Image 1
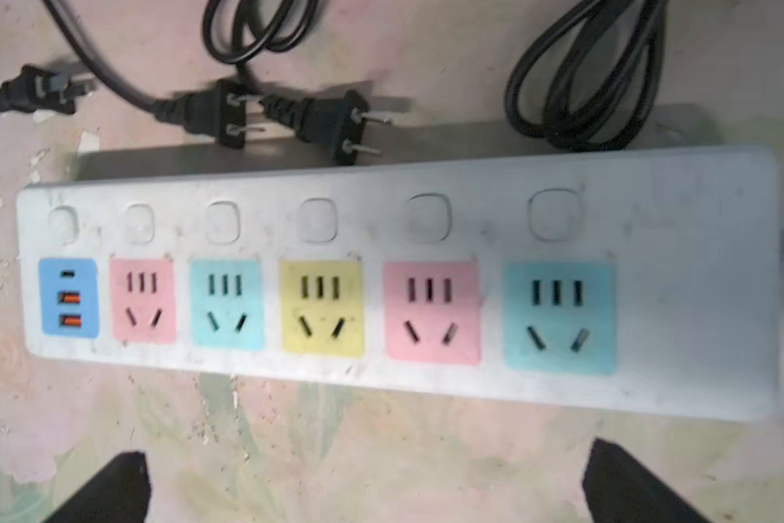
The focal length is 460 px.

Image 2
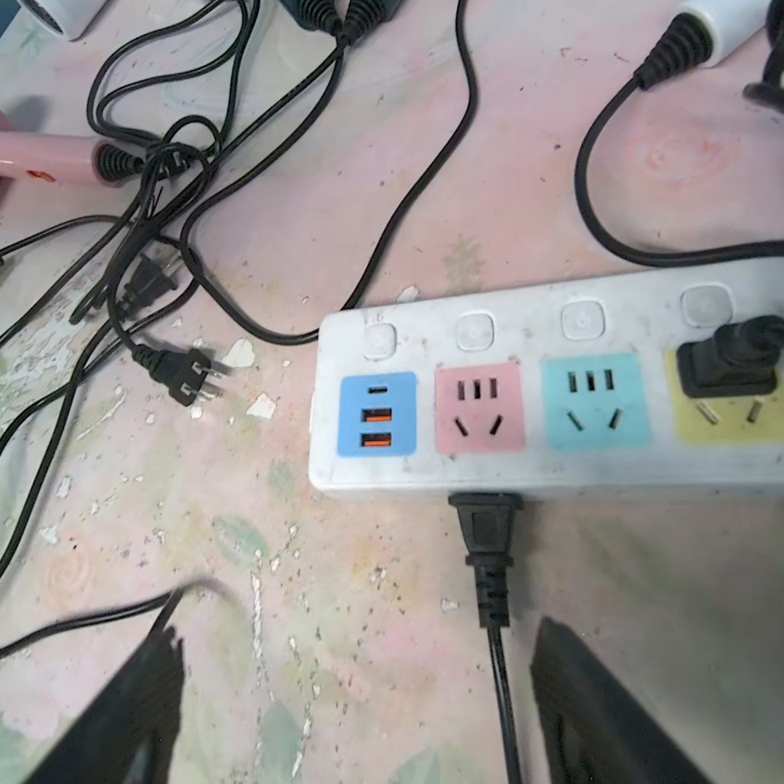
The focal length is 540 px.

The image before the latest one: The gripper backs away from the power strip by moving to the left.
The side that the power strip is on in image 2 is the right.
